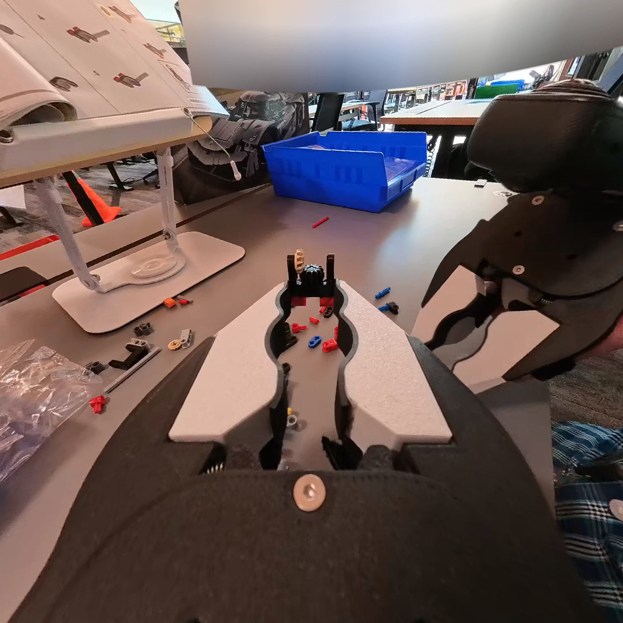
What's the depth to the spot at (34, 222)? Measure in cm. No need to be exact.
Close to 288 cm.
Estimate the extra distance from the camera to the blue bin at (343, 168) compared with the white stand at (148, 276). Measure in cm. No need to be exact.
That's about 12 cm.
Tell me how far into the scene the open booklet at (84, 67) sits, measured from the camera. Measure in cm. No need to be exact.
The depth is 27 cm.
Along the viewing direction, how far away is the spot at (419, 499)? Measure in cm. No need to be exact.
I'd say 5 cm.
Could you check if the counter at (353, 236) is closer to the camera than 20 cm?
no
